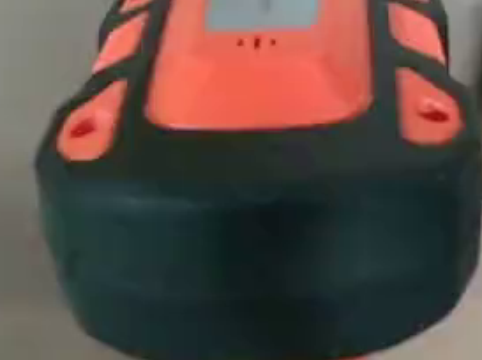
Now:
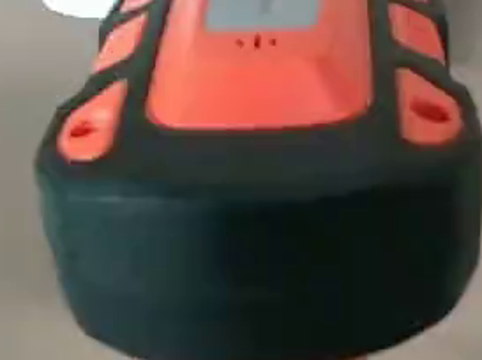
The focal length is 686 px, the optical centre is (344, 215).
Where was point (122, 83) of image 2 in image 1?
on the gripper
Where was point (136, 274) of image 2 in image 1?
on the gripper
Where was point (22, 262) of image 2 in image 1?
out of view
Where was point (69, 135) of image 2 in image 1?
on the gripper
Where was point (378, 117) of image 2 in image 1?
on the gripper
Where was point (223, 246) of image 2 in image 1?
on the gripper
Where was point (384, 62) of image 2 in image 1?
on the gripper
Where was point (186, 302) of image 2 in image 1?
on the gripper
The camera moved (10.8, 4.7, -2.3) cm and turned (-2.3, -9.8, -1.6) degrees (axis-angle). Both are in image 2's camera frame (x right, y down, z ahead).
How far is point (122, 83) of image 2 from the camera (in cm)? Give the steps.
Match in image 1: it moves with the camera, so can't triangulate
Estimated depth ≈ 9.1 cm
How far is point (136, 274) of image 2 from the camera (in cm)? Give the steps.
Match in image 1: it moves with the camera, so can't triangulate
Estimated depth ≈ 7.7 cm
